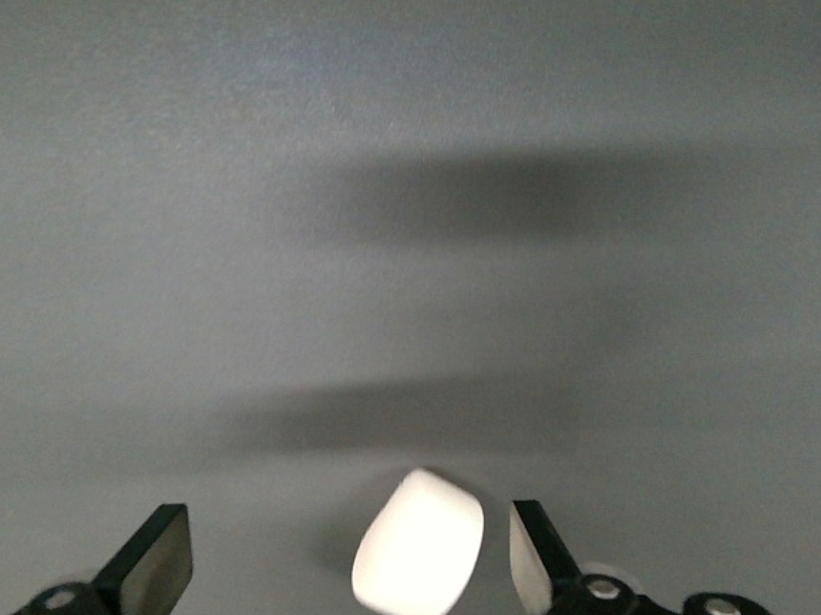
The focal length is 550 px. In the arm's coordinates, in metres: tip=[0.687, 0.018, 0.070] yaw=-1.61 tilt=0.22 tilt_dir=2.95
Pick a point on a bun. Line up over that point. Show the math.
Bun: pixel (417, 547)
Going straight down, the gripper lands at: (367, 425)
Error right in the picture ≈ 0.021 m
Error up in the picture ≈ -0.041 m
Picture right, in the arm's axes = (cos(yaw), sin(yaw)) = (cos(-1.61), sin(-1.61)) = (-0.039, -0.999)
Picture up, in the arm's axes = (-sin(yaw), cos(yaw)) = (0.999, -0.039)
Move = error right × picture right + error up × picture up = 0.021 × (-0.039, -0.999) + (-0.041) × (0.999, -0.039) = (-0.042, -0.019) m
New position = tip + move = (0.687, 0.018) + (-0.042, -0.019) = (0.645, -0.001) m
Distance to move = √((-0.042)² + (-0.019)²) = 0.046 m
Lined up before the move (within 0.02 m)? 0.046 ≥ 0.02, so no
